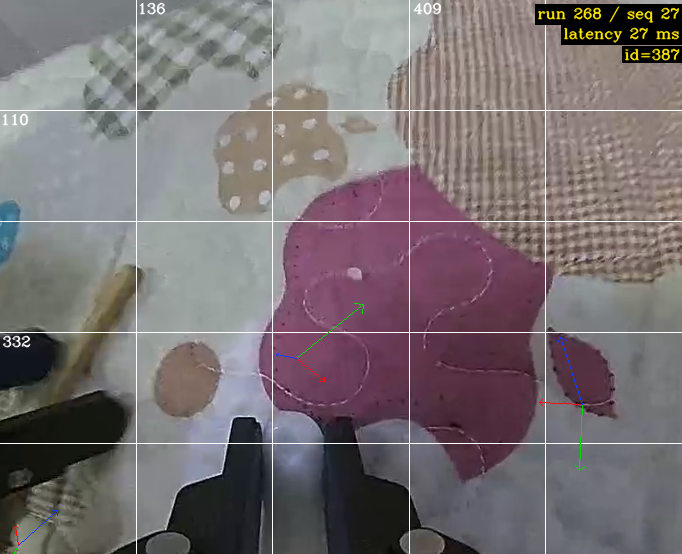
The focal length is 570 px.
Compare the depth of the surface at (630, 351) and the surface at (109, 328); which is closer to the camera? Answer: The surface at (630, 351) is closest.
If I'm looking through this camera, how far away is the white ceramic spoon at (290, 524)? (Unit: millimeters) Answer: Around 124 mm.
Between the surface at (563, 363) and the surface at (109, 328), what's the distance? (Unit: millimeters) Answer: About 133 mm.
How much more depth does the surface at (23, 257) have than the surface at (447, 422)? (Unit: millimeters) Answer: Around 76 mm deeper.
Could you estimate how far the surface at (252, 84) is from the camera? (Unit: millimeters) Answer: 195 mm from the camera.
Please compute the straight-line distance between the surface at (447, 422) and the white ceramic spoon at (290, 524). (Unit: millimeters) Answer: ~44 mm
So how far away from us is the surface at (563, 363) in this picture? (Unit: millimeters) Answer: 120 mm or so.
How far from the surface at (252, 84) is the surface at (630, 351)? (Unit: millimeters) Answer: They're about 152 mm apart.
